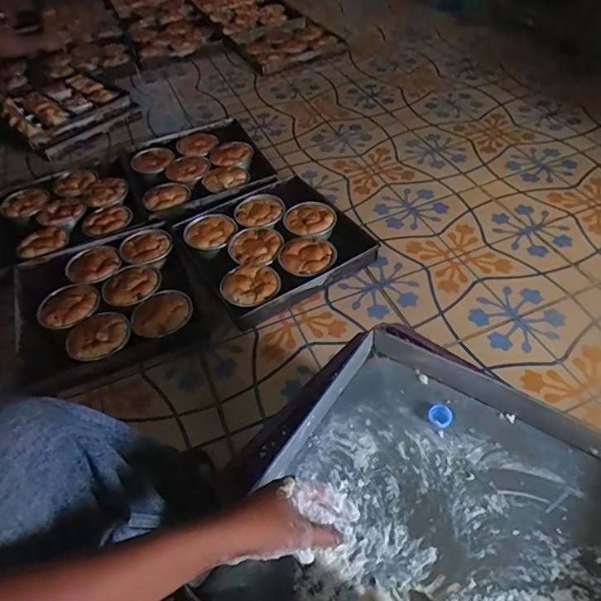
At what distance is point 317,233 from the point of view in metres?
1.379

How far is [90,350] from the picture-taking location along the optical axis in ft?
3.771

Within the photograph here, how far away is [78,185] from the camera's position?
1630 millimetres

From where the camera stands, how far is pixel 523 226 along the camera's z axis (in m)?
1.373

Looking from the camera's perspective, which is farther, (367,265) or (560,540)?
(367,265)

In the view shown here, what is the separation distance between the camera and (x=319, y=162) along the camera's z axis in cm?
167.3

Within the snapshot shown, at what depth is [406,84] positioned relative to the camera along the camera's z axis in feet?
6.558

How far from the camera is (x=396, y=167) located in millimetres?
1612

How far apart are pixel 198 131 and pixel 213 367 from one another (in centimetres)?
105.8

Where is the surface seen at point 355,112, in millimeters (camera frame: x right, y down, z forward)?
(214, -731, 1821)

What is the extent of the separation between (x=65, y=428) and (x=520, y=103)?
76.16 inches

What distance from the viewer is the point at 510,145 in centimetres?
166.7

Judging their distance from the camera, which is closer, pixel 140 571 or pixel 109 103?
pixel 140 571

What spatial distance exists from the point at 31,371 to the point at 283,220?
776 mm

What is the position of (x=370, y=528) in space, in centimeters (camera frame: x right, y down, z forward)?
(9.1, 29.6, 60.9)

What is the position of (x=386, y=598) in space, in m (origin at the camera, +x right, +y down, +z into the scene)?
(0.095, 0.330, 0.520)

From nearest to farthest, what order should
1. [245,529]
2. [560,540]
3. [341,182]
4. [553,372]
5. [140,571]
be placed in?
1. [140,571]
2. [245,529]
3. [560,540]
4. [553,372]
5. [341,182]

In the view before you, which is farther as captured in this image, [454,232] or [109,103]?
[109,103]

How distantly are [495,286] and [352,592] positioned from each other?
0.898 m

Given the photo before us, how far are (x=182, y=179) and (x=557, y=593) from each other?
143.6 centimetres

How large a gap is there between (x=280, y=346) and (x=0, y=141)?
4.829 feet

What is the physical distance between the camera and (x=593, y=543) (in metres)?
0.579

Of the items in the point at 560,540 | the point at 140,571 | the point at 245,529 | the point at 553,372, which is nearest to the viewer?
the point at 140,571
